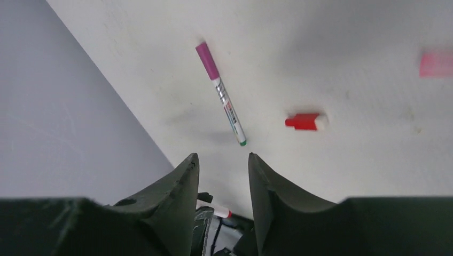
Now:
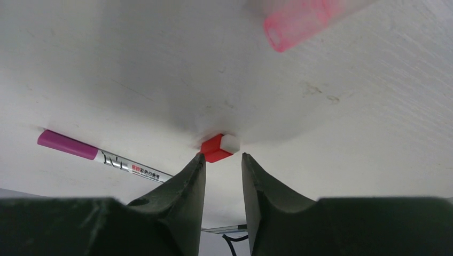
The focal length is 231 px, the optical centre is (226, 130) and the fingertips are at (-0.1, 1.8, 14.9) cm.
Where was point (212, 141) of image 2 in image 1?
[307, 116]
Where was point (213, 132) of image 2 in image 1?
[316, 109]
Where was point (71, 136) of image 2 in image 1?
[213, 55]
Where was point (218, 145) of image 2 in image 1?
[312, 119]
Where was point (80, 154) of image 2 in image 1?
[208, 71]
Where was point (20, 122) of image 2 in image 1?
[195, 29]
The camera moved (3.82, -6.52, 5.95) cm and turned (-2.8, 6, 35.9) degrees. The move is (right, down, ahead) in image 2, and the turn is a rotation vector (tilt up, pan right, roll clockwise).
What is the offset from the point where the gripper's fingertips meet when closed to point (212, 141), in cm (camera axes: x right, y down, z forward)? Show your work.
Match in image 1: (307, 116)
Lens distortion: small
Corrected for the turn = (307, 116) rotated by (2.8, -6, -35.9) degrees = (256, 69)
Parallax in y = 69 - 141 = -72 px
Pixels from centre = 69 - 130 = -61 px
Depth = (focal length * move down - pixels from centre * move ahead) / parallax = (231 * (-6.52) - (-61) * 5.95) / (-72) = (-1506.12 - (-362.95)) / (-72) = -1143.17 / (-72) = 15.9 cm
Right of the camera = (x - centre x) * depth / focal length = (212 - 226) * 15.9 / 231 = -1.0 cm
Down from the camera = (y - centre y) * depth / focal length = (141 - 130) * 15.9 / 231 = 0.8 cm
Offset = (right, down, depth) - fingertips = (-1.0, 0.8, 15.9) - (-0.1, 1.8, 14.9) = (-0.9, -1.0, 1.0) cm
Is that point where the fingertips would close? maybe
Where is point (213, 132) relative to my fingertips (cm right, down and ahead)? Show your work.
Match in image 1: (316, 109)
Lens distortion: small
Corrected for the turn = (316, 109) rotated by (2.8, -6, -35.9) degrees = (260, 58)
Parallax in y = 58 - 132 = -74 px
Pixels from centre = 58 - 130 = -72 px
Depth = (focal length * move down - pixels from centre * move ahead) / parallax = (231 * (-6.52) - (-72) * 5.95) / (-74) = (-1506.12 - (-428.4)) / (-74) = -1077.72 / (-74) = 14.6 cm
Right of the camera = (x - centre x) * depth / focal length = (213 - 226) * 14.6 / 231 = -0.8 cm
Down from the camera = (y - centre y) * depth / focal length = (132 - 130) * 14.6 / 231 = 0.1 cm
Offset = (right, down, depth) - fingertips = (-0.8, 0.1, 14.6) - (-0.1, 1.8, 14.9) = (-0.7, -1.7, -0.3) cm
Is that point where the fingertips would close? maybe
